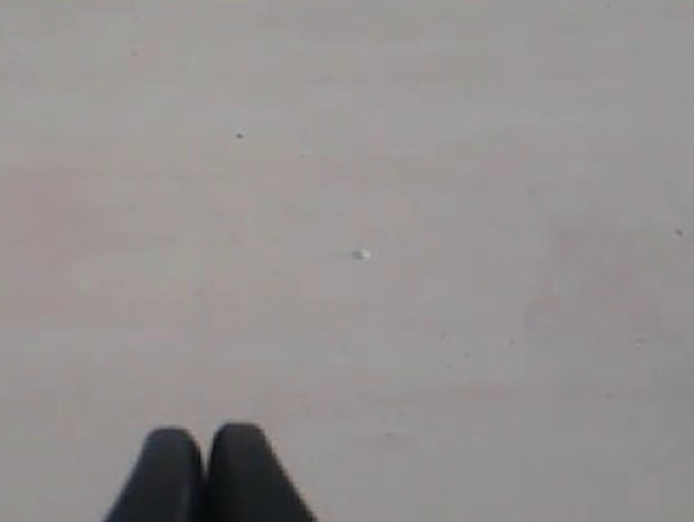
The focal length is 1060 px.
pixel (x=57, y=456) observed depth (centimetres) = 32.9
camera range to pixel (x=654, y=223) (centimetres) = 44.5
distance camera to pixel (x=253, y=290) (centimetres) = 40.0
